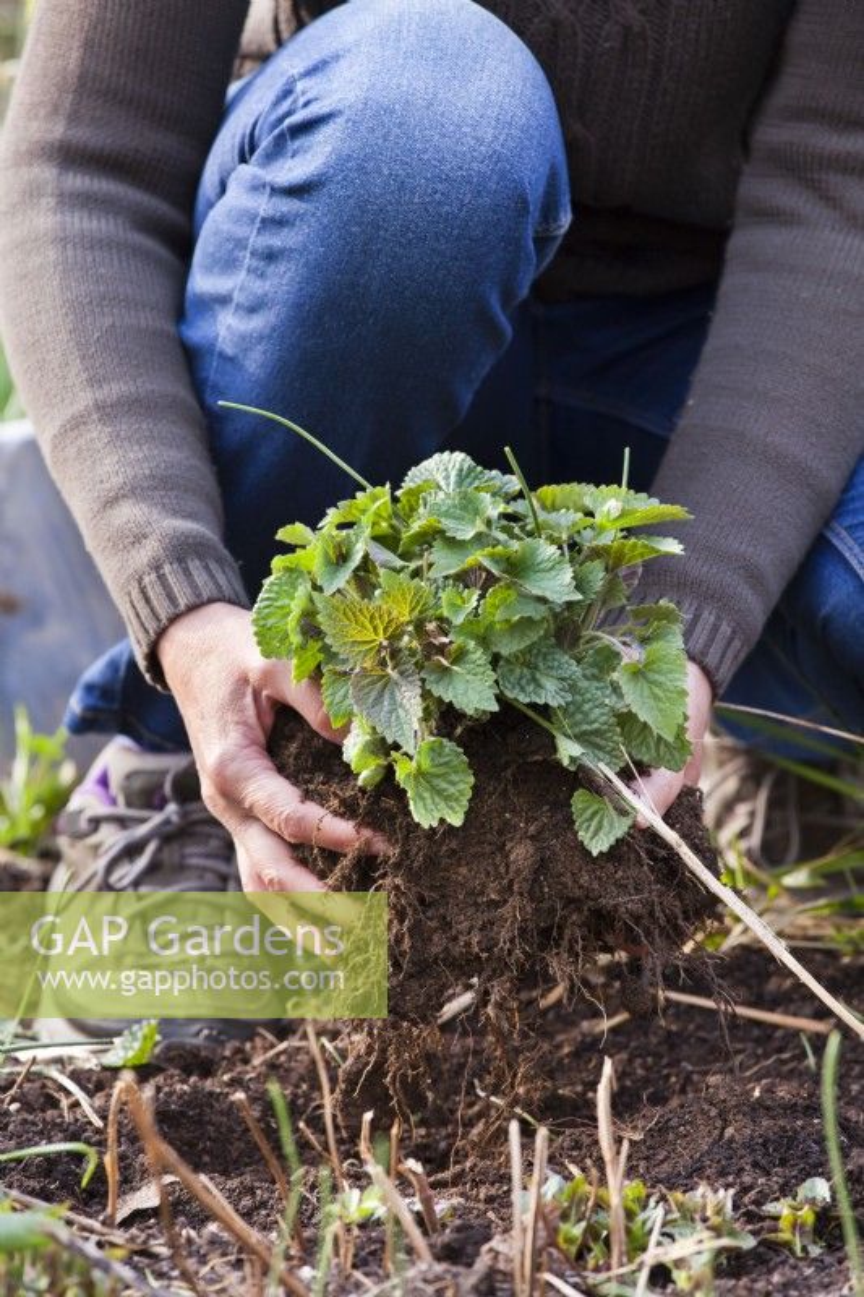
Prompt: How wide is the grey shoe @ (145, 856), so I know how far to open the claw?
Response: Approx. 9.8 centimeters

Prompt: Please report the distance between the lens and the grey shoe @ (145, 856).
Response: Approx. 119.3 centimeters

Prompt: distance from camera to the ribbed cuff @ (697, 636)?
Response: Approx. 104.6 centimeters

